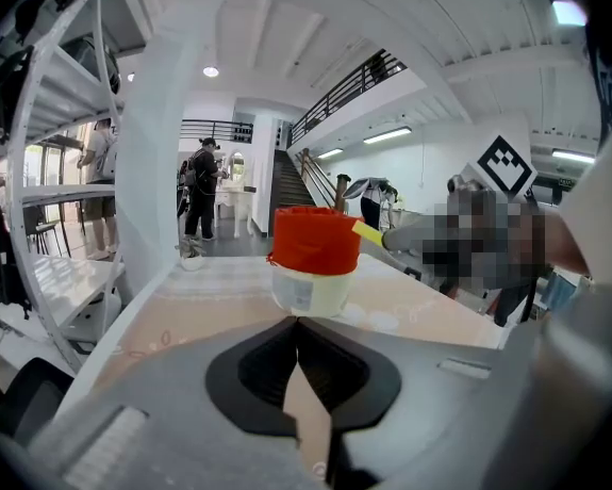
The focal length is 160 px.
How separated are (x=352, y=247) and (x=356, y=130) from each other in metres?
4.083

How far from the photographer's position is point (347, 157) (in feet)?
13.782

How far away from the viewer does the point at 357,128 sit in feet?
10.013

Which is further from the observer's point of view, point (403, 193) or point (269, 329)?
point (403, 193)

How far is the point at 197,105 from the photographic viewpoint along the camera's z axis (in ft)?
11.571

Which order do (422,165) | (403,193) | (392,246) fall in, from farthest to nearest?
(403,193) → (422,165) → (392,246)

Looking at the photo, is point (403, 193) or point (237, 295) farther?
point (403, 193)

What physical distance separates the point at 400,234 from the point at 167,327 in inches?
14.44

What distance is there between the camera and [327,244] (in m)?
0.255

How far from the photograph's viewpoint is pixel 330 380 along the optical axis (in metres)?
0.075

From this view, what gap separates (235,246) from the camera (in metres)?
2.165

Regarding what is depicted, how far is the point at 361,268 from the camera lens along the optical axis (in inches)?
22.16

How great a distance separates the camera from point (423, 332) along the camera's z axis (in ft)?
0.861

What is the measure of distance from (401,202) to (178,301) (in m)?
3.737

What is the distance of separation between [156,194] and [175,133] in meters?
0.339

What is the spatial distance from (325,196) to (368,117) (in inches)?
80.04

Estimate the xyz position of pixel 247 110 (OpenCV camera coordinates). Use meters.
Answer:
(-1.968, -4.684, 4.328)

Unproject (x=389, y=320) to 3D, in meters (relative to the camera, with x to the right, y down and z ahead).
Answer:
(0.175, 0.157, 0.303)

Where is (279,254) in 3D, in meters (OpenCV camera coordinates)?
(-0.047, 0.016, 0.282)

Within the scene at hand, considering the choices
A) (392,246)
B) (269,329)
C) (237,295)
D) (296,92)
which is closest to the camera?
(269,329)

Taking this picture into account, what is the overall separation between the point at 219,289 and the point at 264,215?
8.330 feet

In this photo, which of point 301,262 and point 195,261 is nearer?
point 301,262

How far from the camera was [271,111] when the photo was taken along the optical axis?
4.462 meters
